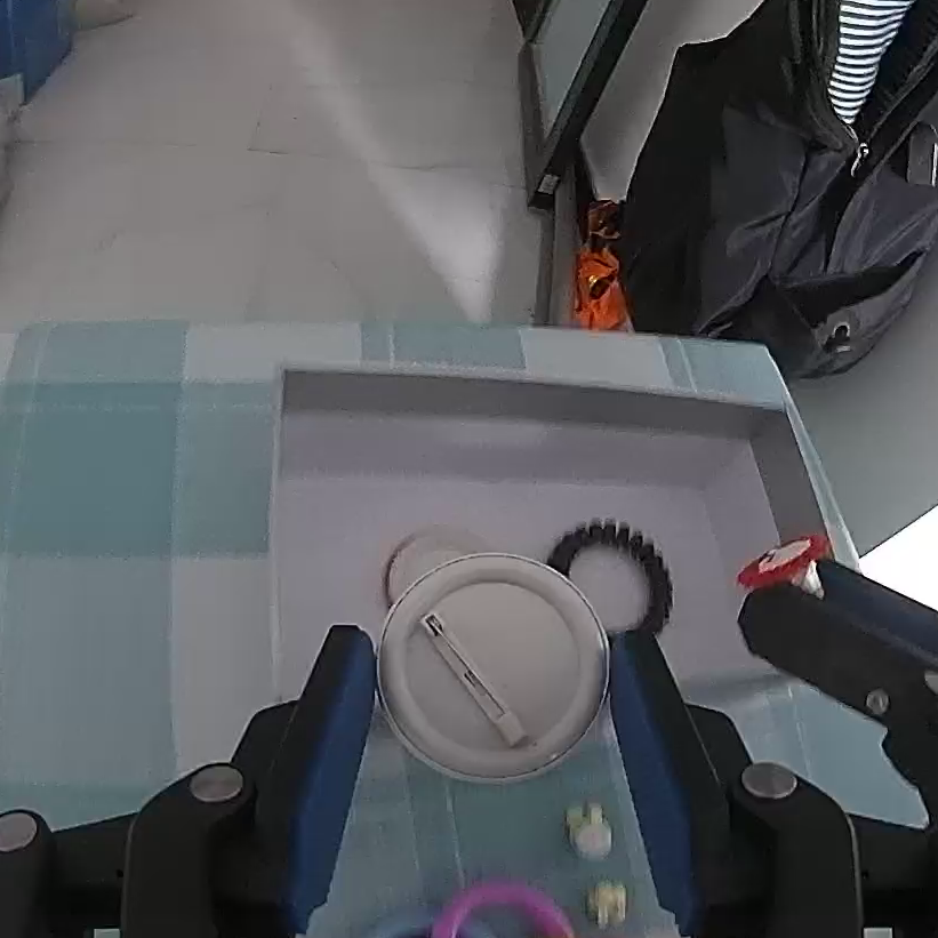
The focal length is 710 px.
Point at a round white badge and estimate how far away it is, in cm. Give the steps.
Position in the image: (496, 672)
Opposite edges: (487, 781), (495, 553)
Apparent span = sqrt((495 - 487)^2 + (781 - 553)^2) = 228 px
Physical span ≈ 4.1 cm
Distance = focal length * physical span / apparent span = 710 * 4.1 / 228 = 12.8 cm
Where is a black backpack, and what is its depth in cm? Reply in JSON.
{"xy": [867, 123], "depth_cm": 35.2}
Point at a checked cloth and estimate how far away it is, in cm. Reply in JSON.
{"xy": [33, 569], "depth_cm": 19.8}
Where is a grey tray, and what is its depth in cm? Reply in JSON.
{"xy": [524, 398], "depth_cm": 22.3}
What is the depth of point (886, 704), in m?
0.121
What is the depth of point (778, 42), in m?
0.298
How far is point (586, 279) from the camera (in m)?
0.897
